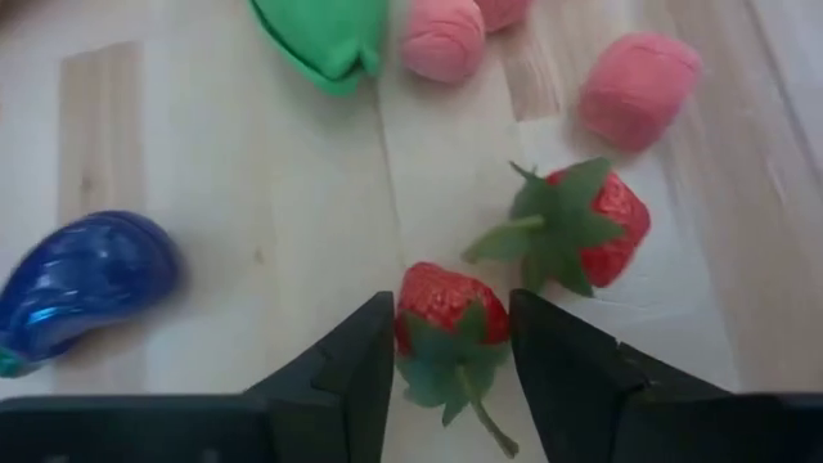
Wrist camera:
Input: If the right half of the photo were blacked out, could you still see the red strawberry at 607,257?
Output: no
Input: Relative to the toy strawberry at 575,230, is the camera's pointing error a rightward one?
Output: no
